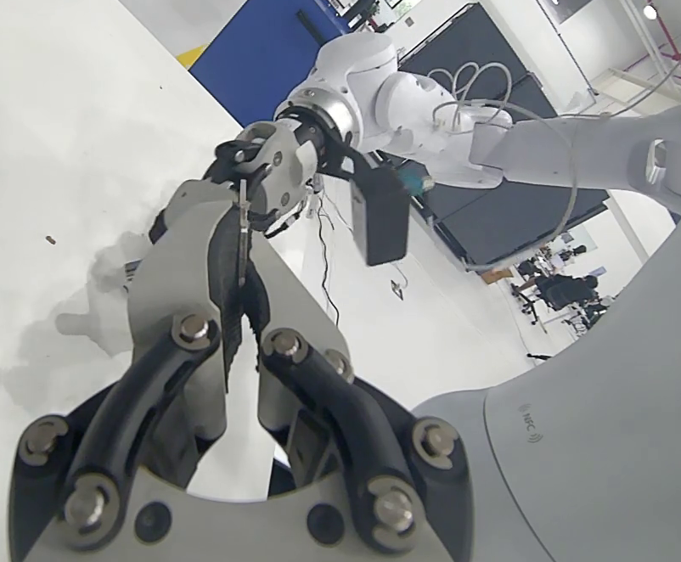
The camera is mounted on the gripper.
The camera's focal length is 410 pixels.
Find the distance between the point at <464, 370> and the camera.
327.6 cm

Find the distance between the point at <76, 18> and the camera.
48.3 cm

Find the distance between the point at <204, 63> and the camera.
113.5 cm

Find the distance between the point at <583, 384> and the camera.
40.1 cm

